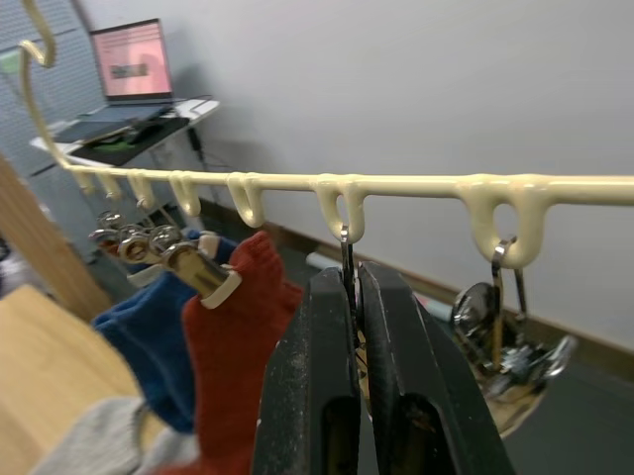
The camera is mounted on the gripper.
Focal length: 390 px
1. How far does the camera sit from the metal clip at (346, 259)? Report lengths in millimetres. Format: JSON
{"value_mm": 97}
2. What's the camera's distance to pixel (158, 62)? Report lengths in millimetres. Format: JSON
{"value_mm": 1212}
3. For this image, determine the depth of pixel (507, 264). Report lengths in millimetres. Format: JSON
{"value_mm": 90}
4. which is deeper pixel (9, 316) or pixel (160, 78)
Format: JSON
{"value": "pixel (160, 78)"}
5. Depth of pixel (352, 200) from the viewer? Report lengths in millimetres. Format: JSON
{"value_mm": 103}
